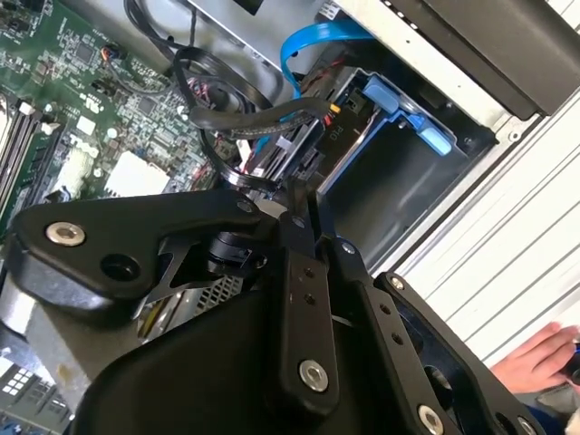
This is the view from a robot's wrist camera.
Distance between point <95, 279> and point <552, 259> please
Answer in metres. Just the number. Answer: 0.426
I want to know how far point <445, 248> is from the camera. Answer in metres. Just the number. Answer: 0.363
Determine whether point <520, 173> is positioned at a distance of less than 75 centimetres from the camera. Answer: Yes
